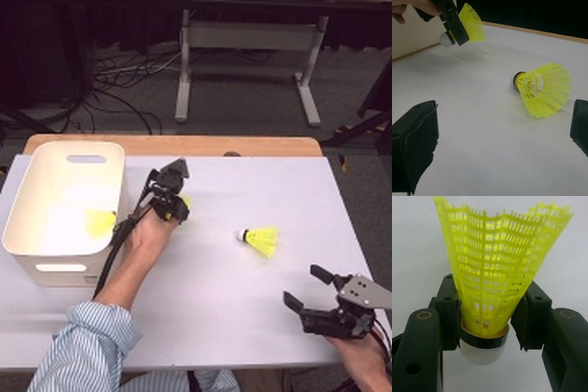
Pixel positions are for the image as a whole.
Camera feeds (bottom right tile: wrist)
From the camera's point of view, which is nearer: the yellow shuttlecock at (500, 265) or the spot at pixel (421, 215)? The yellow shuttlecock at (500, 265), I think.
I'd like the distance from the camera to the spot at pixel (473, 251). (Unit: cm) 6.2 cm, roughly.
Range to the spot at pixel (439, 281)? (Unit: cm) It's roughly 13.7 cm from the lens.
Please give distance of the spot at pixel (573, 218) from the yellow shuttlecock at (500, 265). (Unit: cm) Close to 11.8 cm.
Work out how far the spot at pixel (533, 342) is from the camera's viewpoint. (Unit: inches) I'd estimate 3.5 in.
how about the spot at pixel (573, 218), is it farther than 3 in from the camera yes
